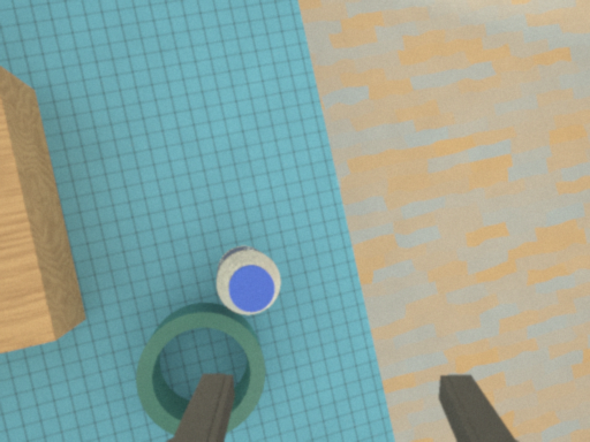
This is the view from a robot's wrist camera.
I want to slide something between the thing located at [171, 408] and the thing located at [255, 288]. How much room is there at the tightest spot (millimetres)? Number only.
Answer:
11
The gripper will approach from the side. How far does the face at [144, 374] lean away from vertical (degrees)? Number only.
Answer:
90
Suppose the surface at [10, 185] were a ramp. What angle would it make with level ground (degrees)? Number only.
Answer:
0
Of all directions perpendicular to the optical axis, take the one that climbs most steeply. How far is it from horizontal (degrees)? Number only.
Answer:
9
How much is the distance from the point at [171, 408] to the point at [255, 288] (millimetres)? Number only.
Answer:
148
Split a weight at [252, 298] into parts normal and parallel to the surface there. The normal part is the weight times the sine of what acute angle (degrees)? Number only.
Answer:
90
